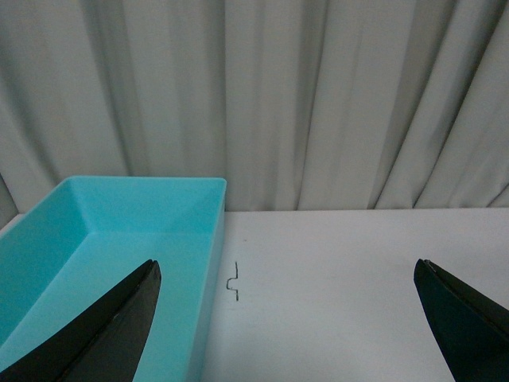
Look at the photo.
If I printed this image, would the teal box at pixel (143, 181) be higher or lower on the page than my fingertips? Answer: Higher.
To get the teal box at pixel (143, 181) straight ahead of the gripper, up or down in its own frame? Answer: down
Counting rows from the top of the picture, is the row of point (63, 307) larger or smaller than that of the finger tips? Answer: Larger.
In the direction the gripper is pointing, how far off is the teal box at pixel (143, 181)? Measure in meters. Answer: 0.338
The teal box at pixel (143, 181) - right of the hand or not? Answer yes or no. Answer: No.
